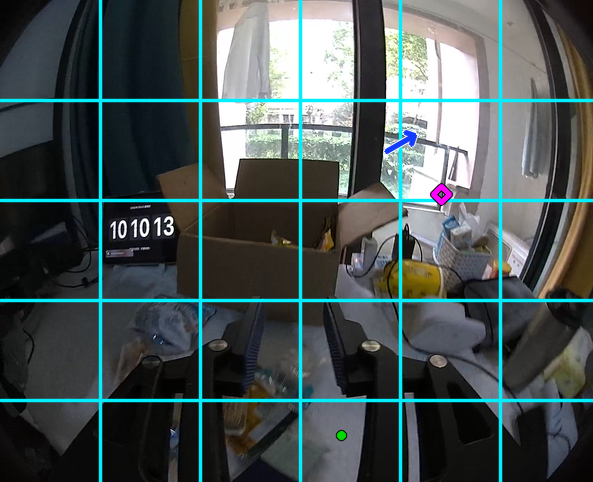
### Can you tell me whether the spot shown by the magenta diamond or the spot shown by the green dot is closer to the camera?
the spot shown by the green dot

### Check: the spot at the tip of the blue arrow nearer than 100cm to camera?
no

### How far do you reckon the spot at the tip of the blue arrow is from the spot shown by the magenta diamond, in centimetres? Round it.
62cm

